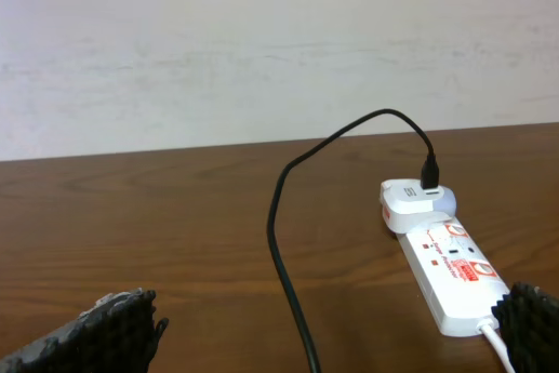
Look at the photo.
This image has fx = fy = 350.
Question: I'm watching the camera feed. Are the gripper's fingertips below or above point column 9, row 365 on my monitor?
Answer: Above.

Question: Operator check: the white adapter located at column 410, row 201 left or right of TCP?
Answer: Right.

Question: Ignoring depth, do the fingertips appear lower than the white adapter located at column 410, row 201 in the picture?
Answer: Yes.

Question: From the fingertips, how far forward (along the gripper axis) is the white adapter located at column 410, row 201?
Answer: ~24.0 cm.

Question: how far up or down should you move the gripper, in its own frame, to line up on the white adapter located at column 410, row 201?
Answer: 8.0 cm down.

